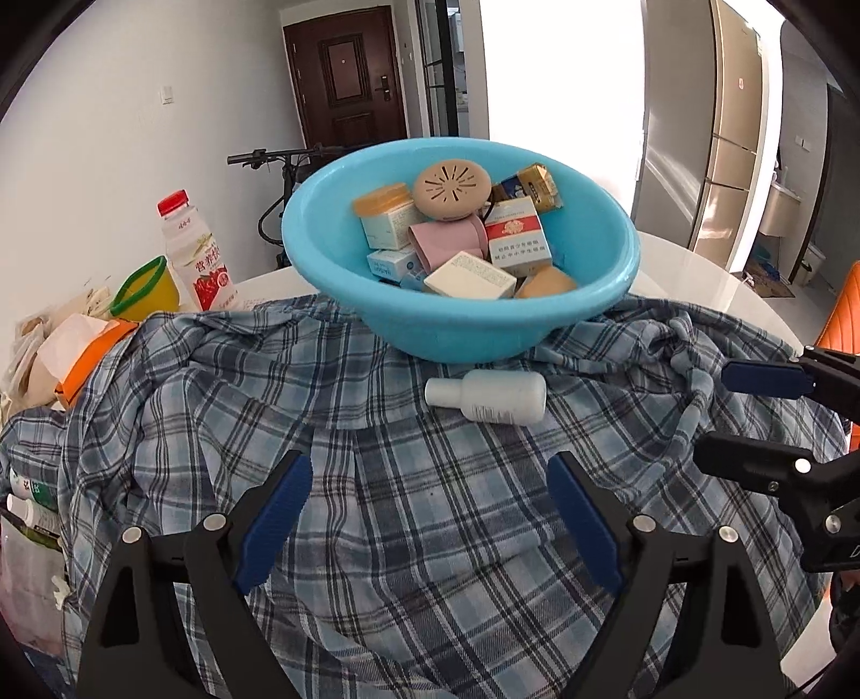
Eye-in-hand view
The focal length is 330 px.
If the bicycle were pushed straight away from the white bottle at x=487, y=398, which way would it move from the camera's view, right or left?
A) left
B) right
A)
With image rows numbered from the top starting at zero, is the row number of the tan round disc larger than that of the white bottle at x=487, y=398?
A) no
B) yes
A)
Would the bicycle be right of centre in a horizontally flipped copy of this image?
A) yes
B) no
A)
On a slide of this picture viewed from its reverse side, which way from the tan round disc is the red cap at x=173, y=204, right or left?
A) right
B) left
A)
